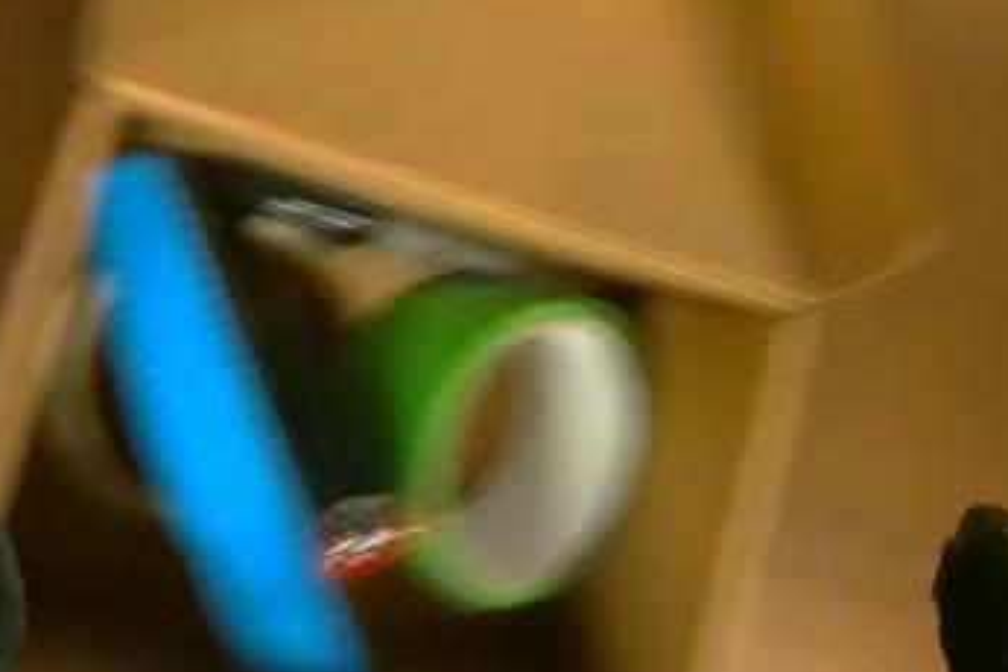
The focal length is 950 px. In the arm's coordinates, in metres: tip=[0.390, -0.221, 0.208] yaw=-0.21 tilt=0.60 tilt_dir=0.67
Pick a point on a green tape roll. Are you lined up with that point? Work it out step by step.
Green tape roll: at (509, 536)
Spot straight below the gripper: (249, 354)
Error right in the picture ≈ 0.087 m
Error up in the picture ≈ -0.068 m
Picture right, in the arm's axes = (cos(yaw), sin(yaw)) = (cos(-0.21), sin(-0.21)) = (0.978, -0.208)
Picture up, in the arm's axes = (-sin(yaw), cos(yaw)) = (0.208, 0.978)
Move = error right * picture right + error up * picture up = 0.087 * (0.978, -0.208) + (-0.068) * (0.208, 0.978) = (0.071, -0.085) m
Target = tip + move = (0.390, -0.221) + (0.071, -0.085) = (0.461, -0.306) m
Length of the move = sqrt(0.071^2 + (-0.085)^2) = 0.111 m
Lined up (within 0.02 m)? 0.111 >= 0.02, so no
